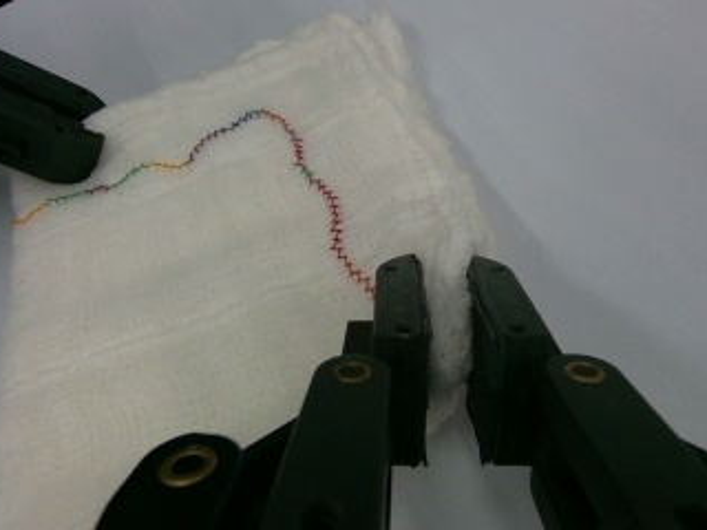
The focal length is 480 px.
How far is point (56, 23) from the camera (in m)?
0.233
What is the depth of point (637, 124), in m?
0.138
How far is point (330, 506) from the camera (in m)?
0.047
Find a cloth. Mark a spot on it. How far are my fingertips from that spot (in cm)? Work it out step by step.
Where the fingertips would meet: at (436, 292), depth ≈ 11.2 cm
Cloth: at (277, 177), depth ≈ 14.5 cm
Ahead = object depth - fingertip depth = 14.5 - 11.2 = 3.3 cm
Right of the fingertips ≈ -4.5 cm
Down from the fingertips ≈ -3.3 cm
Total distance = √(ahead² + right² + down²) = √(3.3² + (-4.5)² + (-3.3)²) = 6.5 cm
